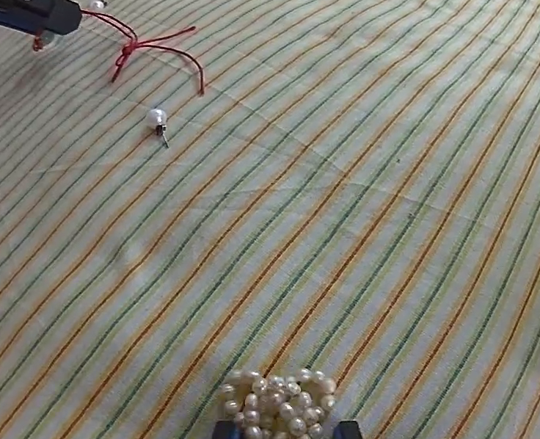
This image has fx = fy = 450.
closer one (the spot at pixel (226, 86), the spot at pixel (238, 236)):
the spot at pixel (238, 236)
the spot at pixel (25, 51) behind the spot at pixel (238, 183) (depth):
7.2 cm
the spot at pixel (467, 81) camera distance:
18.8 cm
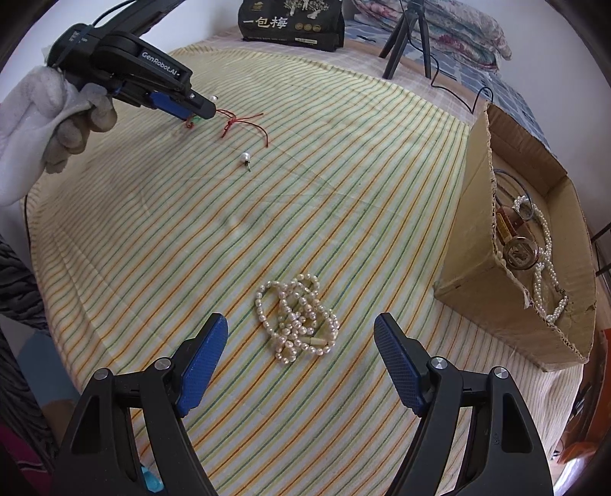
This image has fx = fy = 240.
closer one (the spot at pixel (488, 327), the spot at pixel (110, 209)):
the spot at pixel (488, 327)
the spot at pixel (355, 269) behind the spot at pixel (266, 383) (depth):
2.9 cm
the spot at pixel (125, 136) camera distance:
20.5 cm
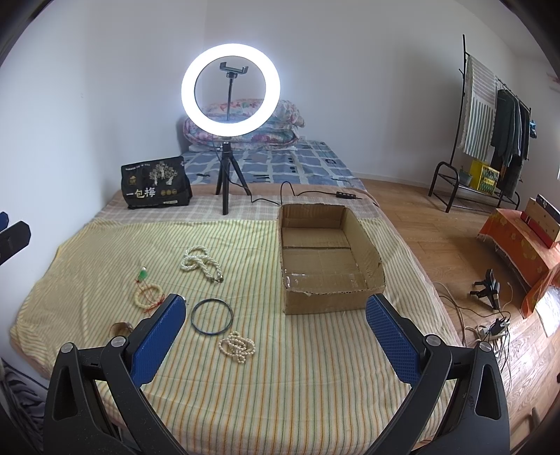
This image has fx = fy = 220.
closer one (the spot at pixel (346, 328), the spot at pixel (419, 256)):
the spot at pixel (346, 328)
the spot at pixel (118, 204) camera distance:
62.6 cm
